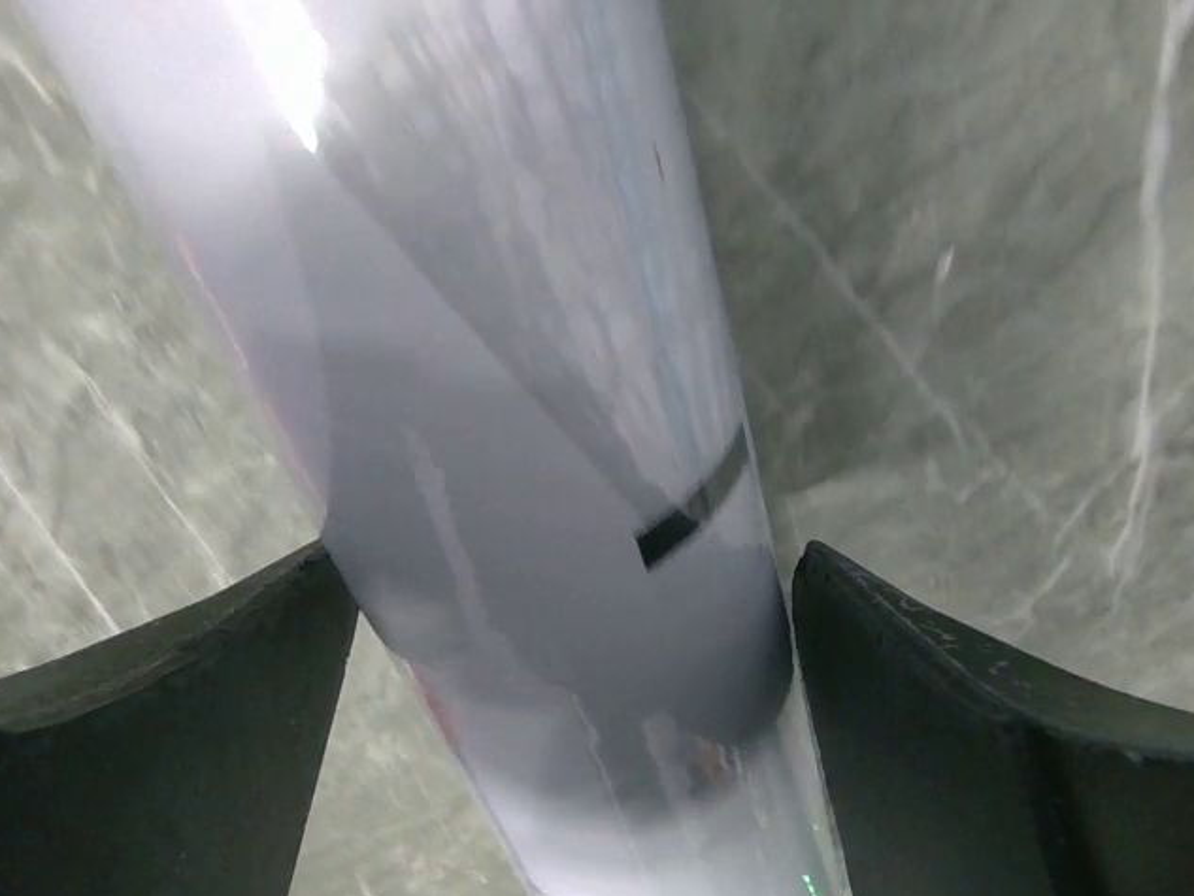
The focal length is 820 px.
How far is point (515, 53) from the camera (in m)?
0.088
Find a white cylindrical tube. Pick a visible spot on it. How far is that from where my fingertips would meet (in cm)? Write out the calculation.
Where the fingertips would meet: pixel (575, 553), depth ≈ 14.9 cm
White cylindrical tube: pixel (408, 170), depth ≈ 8.9 cm
Forward = object depth - fingertip depth = 8.9 - 14.9 = -6.0 cm
Right of the fingertips ≈ -1.6 cm
Down from the fingertips ≈ -4.9 cm
Straight-line distance = √(forward² + right² + down²) = √((-6.0)² + (-1.6)² + (-4.9)²) = 7.9 cm
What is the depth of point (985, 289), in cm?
13.8
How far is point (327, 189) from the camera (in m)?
0.090
